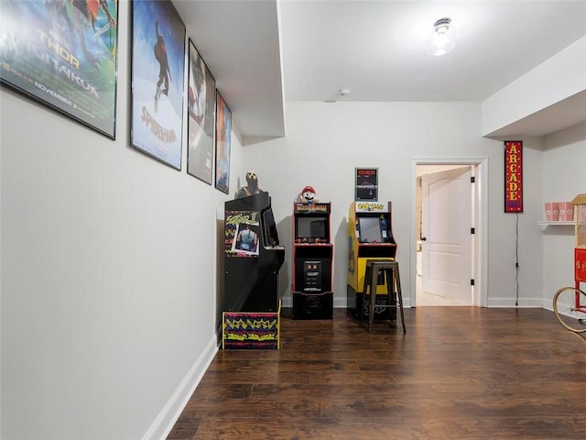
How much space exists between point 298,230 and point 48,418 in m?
3.07

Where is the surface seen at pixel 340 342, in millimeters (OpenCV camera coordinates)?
(457, 1184, 2801)

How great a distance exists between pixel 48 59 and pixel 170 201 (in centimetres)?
93

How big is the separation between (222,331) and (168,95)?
1976 mm

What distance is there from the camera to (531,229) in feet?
13.4

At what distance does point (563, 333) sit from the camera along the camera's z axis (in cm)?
305

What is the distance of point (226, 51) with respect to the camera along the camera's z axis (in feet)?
6.63

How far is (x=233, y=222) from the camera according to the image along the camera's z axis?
8.69ft

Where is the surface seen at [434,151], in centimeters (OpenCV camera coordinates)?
(201, -97, 411)

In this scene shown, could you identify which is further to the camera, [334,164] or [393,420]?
[334,164]

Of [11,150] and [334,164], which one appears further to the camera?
[334,164]

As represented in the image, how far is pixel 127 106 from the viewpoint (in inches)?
46.3

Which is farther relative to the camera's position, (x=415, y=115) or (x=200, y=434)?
(x=415, y=115)

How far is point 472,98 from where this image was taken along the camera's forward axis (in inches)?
158

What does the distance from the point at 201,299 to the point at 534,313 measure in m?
4.22

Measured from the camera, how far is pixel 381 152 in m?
4.10

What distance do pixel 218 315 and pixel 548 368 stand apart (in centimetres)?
275

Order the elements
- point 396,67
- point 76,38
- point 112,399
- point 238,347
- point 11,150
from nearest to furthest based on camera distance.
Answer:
point 11,150 < point 76,38 < point 112,399 < point 238,347 < point 396,67

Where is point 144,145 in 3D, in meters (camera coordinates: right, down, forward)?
(-0.66, -0.33, 1.29)

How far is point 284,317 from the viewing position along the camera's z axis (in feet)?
11.8

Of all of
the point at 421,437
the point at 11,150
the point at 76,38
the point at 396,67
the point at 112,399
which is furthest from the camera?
the point at 396,67

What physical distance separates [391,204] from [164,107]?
299 centimetres

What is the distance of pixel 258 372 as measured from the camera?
2191 mm
